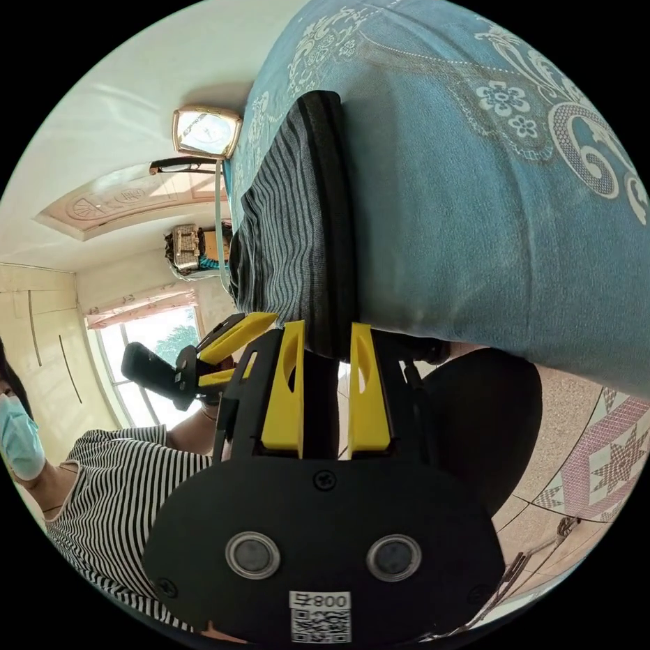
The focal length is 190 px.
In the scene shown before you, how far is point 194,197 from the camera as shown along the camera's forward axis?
1.565 m

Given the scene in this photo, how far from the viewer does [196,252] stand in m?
2.096

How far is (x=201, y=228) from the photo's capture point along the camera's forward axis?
2227 millimetres

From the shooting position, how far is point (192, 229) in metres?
2.018

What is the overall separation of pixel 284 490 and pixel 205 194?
2473 millimetres

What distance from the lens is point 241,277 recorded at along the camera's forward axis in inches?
25.36

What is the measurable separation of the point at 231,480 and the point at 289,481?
0.017m

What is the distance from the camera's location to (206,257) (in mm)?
2304

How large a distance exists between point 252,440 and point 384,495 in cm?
4.6

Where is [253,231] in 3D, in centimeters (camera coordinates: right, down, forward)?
(-18.8, -24.5, 46.3)

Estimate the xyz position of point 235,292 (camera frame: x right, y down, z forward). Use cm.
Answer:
(-35.5, -12.9, 72.3)

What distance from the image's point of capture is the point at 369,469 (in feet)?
0.150

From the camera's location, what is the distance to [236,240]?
64.6 centimetres

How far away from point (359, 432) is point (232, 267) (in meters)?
0.749

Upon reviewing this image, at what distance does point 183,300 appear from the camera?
2.787 metres

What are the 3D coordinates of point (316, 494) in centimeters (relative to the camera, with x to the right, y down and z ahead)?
(-0.2, 4.5, 4.0)
